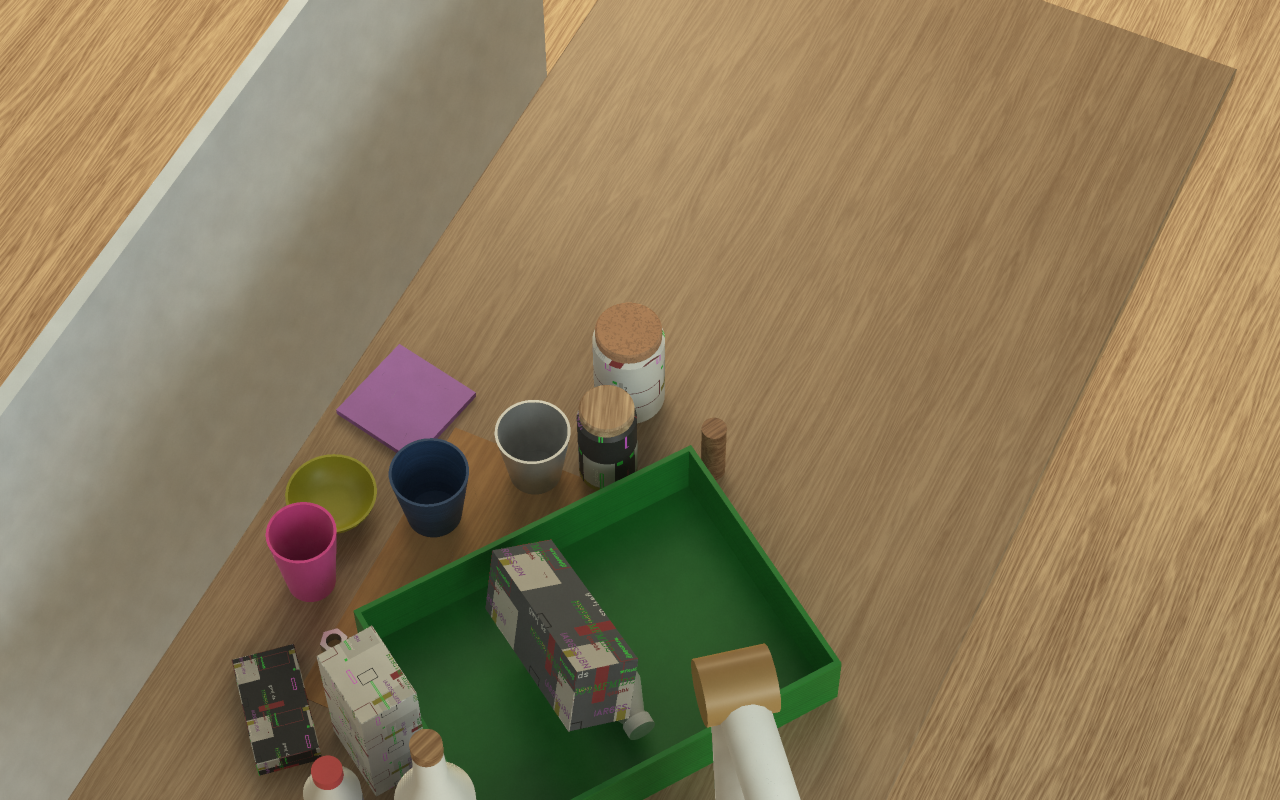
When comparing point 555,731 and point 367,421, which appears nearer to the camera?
point 555,731

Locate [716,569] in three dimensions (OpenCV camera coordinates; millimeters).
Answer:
(81, 180, 2803)

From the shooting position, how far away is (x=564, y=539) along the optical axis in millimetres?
2804

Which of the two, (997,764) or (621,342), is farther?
(997,764)

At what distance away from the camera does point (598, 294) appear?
9.853 ft

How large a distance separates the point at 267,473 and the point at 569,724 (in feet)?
3.298

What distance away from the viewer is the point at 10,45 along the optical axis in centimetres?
413.5

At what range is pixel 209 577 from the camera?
11.125 feet

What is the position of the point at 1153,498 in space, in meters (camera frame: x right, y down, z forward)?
(0.715, 0.137, 3.674)

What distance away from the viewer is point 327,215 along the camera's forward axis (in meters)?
3.298

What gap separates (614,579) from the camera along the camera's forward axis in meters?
2.797

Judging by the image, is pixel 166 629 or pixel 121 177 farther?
pixel 121 177

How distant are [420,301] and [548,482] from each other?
299 millimetres

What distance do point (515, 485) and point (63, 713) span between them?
673 millimetres

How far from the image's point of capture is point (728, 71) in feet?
10.440

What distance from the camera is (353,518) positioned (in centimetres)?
283.7

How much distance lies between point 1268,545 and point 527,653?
1.407 metres
